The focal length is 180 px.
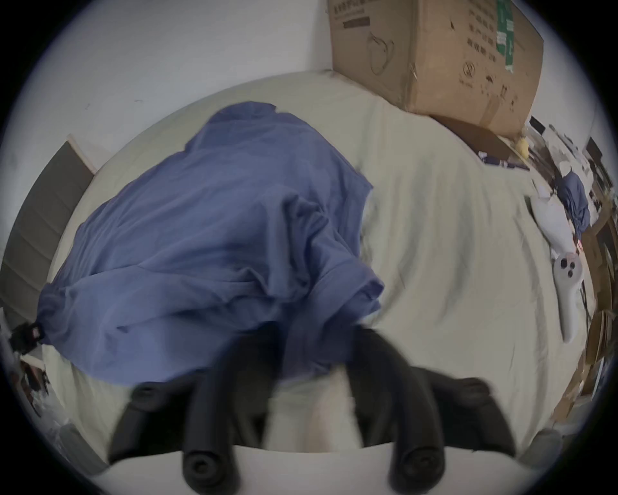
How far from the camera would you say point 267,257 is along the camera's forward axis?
13.2cm

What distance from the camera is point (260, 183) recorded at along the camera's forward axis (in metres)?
0.165

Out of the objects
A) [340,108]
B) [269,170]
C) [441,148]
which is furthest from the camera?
[340,108]

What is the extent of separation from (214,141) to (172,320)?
24.5 centimetres

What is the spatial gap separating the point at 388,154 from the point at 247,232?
0.588 ft

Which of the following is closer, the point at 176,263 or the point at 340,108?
the point at 176,263

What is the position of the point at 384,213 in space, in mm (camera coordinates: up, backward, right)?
(29, -145, 64)

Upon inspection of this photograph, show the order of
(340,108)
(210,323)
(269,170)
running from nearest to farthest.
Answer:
(210,323) → (269,170) → (340,108)

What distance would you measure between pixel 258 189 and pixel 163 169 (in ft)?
0.691

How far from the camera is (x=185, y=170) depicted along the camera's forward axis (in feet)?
0.657

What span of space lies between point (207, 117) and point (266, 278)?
453 millimetres

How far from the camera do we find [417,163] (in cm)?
17.6

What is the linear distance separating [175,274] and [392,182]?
0.705ft

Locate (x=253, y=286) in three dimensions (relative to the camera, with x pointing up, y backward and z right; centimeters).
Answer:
(-2.7, -12.2, -3.8)

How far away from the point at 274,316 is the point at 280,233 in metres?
0.061

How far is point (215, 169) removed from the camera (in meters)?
0.188

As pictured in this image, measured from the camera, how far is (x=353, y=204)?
0.488 ft

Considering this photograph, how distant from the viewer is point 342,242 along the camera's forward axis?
0.131 metres

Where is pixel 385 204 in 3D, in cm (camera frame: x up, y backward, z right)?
(3.9, -15.0, 6.8)

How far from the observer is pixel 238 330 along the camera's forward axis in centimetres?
10.9

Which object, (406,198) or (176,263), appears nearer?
(176,263)

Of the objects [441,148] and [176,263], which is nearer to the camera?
[176,263]

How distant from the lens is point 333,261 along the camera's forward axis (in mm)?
119
